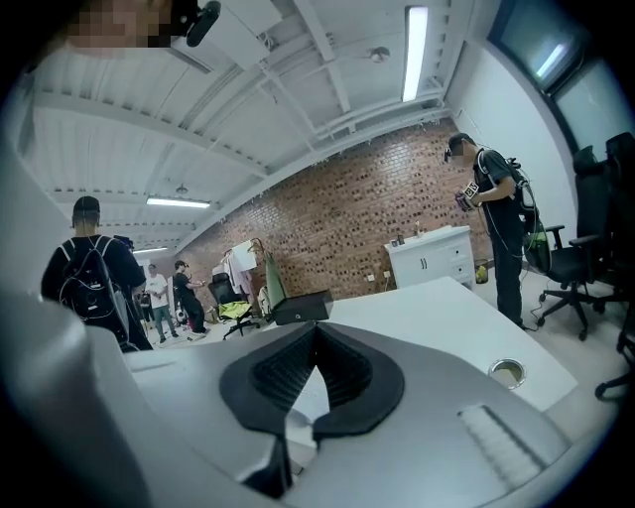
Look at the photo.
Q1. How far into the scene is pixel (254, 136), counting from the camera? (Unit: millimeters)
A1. 1804 mm or so.

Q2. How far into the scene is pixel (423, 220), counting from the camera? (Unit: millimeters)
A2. 1820 mm or so.

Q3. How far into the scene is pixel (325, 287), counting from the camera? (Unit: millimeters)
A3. 2481 mm or so.

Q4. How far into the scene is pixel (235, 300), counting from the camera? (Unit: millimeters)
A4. 2504 mm or so.

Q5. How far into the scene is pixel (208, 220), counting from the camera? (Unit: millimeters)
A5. 3466 mm or so.

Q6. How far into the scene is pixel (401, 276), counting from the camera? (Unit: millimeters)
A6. 1624 mm or so.

